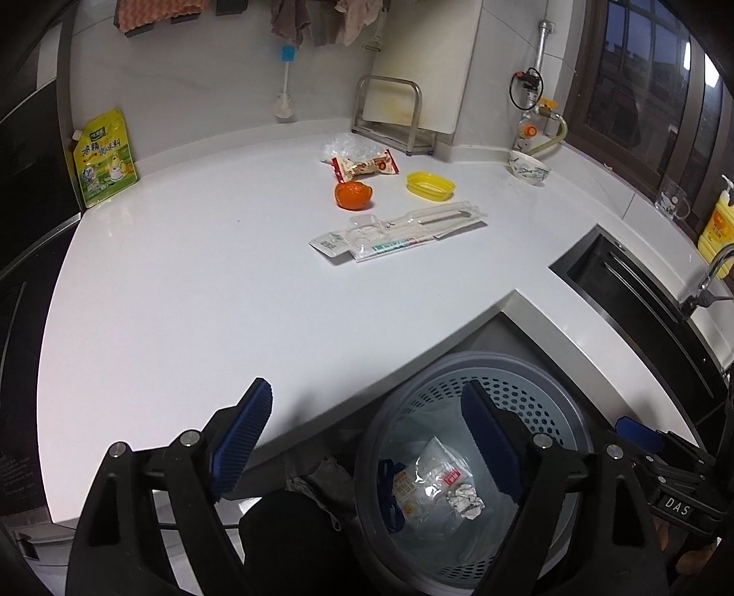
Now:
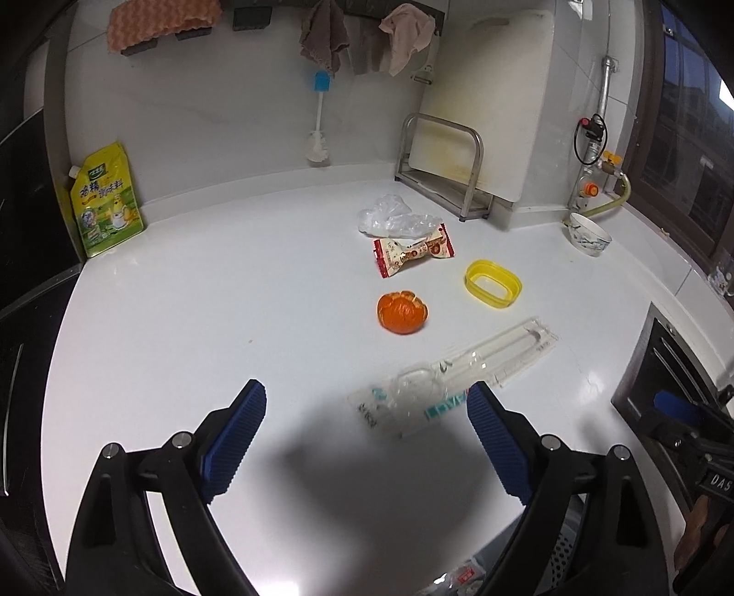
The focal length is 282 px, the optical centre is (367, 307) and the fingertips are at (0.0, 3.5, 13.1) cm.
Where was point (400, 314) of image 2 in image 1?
[351, 190]
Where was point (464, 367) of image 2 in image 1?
[405, 227]
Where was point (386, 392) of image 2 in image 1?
[343, 236]
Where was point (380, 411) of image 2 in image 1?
[338, 246]
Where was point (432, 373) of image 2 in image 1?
[379, 228]
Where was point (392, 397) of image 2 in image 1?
[348, 240]
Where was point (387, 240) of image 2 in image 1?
[342, 157]
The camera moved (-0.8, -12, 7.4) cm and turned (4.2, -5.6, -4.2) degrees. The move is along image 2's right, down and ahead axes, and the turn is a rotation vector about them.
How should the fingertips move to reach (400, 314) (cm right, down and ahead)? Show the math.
Match in image 1: (351, 190)
Lens distortion: too large to triangulate
Estimated depth ≈ 24.6 cm
Right of the camera = (x - centre x) * depth / focal length = (400 - 367) * 24.6 / 282 = 2.9 cm
Down from the camera = (y - centre y) * depth / focal length = (314 - 307) * 24.6 / 282 = 0.6 cm
Offset = (right, down, depth) - fingertips = (2.9, 0.6, 24.6) - (0.0, 3.5, 13.1) = (2.9, -2.9, 11.5) cm
Would the fingertips close on that exact spot? no
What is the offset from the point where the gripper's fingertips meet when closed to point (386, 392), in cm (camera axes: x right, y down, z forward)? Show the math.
Match in image 1: (343, 236)
Lens distortion: small
With the camera's turn undone = (343, 236) rotated by (-4.2, 5.6, 4.2) degrees = (375, 257)
Disparity in y = 257 - 392 = -135 px
Pixels from centre = 257 - 307 = -50 px
Depth = (focal length * move down - pixels from centre * move ahead) / disparity = (282 * (-12) - (-50) * 7.4) / (-135) = (-3384 - (-370)) / (-135) = -3014 / (-135) = 22.3 cm
Right of the camera ≈ 1.6 cm
Down from the camera ≈ 6.9 cm
Offset = (right, down, depth) - fingertips = (1.6, 6.9, 22.3) - (0.0, 3.5, 13.1) = (1.6, 3.4, 9.2) cm
Would the fingertips close on that exact spot? no
